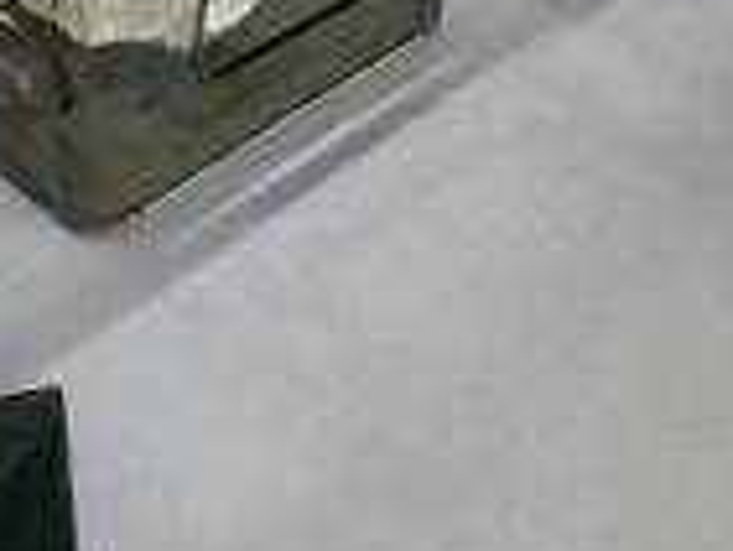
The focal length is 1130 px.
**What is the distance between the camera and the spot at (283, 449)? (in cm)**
24.8 centimeters

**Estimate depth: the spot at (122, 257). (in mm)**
280 millimeters

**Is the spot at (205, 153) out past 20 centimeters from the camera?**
yes

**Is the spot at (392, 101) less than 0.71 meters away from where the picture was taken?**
yes

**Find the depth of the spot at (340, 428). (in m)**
0.254 meters

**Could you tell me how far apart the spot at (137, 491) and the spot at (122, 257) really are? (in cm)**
6.7 centimeters

